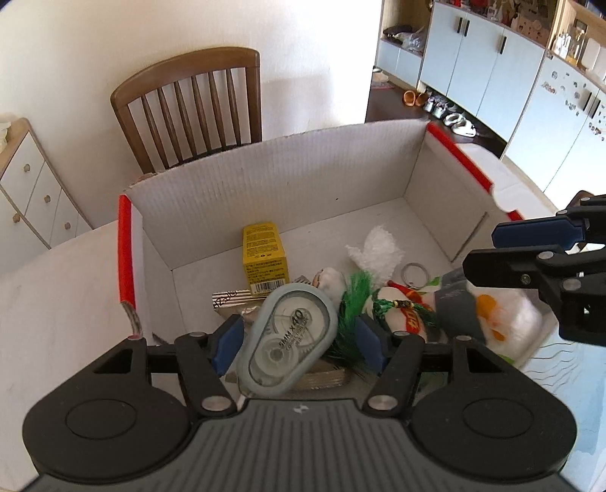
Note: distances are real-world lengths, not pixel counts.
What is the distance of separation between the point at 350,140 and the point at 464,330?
176mm

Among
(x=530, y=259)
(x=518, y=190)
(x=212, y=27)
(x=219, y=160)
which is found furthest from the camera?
(x=212, y=27)

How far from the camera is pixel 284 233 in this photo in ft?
0.953

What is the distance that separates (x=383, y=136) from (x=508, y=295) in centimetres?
17.2

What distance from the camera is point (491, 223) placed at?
20.3 cm

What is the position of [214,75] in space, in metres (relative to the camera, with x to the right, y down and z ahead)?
(-0.260, -0.546, 0.723)

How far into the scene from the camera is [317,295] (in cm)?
18.9

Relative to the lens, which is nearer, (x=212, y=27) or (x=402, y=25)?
(x=212, y=27)

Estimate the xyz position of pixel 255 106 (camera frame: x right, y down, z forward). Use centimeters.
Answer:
(-14.1, -47.1, 82.4)

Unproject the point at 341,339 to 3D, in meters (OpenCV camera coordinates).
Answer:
(0.028, 0.059, 0.187)

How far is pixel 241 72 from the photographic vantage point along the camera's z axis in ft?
2.411

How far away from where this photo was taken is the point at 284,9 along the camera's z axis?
658 mm

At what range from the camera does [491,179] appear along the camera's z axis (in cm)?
36.5

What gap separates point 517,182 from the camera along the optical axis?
368 millimetres

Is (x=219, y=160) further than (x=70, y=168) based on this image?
No

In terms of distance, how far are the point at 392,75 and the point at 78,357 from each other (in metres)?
3.001

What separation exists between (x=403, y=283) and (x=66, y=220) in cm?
102.5

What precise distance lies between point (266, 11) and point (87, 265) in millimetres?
873

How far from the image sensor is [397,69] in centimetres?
218.5

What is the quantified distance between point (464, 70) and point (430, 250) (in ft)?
7.164

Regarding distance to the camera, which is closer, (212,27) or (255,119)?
(212,27)

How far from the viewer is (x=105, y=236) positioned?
0.291m

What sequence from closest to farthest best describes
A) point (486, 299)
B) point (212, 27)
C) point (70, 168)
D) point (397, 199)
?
point (486, 299), point (397, 199), point (212, 27), point (70, 168)
